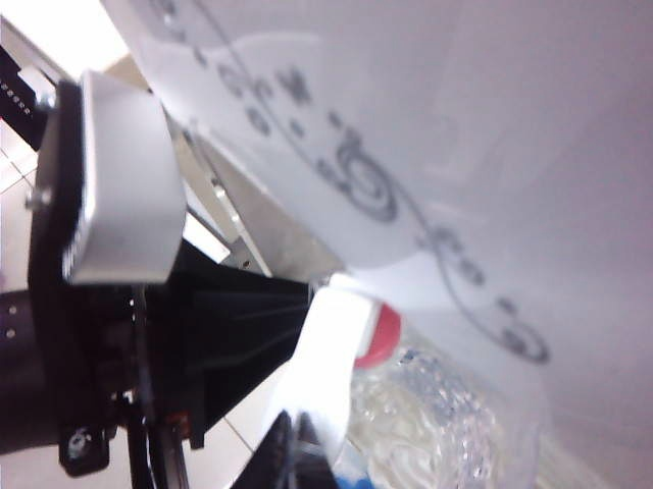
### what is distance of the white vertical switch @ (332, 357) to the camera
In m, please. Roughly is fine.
0.10 m.

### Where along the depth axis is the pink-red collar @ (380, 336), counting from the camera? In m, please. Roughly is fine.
0.12 m.

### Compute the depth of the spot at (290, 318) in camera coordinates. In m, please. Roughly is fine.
0.19 m.

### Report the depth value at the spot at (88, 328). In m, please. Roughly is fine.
0.15 m.

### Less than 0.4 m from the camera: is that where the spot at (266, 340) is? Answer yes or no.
Yes.

